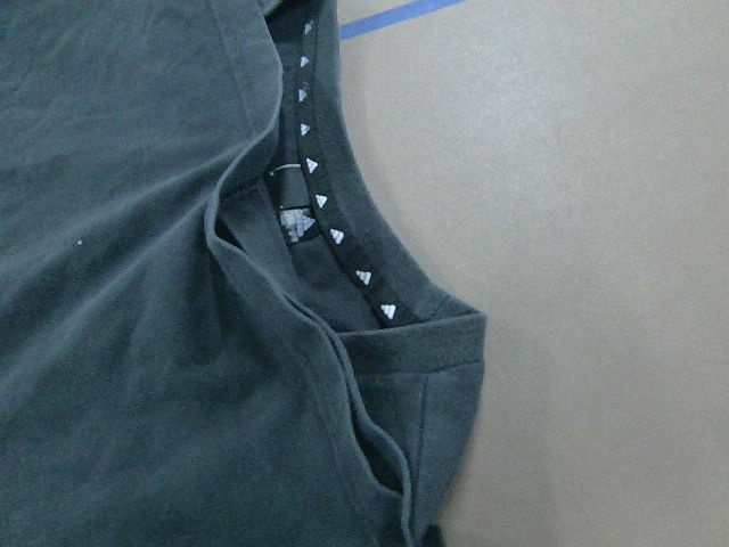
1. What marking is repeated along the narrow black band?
A small, white, roughly triangular logo is repeated along the black band.
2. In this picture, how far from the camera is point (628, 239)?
191 mm
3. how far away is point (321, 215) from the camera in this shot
211 mm
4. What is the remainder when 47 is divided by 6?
The remainder when 47 is divided by 6 is 5.
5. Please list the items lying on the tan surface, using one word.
Shirt
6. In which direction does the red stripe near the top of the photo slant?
The stripe near the top is blue rather than red, and it rises towards the right.
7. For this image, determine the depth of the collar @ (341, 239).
204 mm
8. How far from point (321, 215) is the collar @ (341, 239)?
14 mm
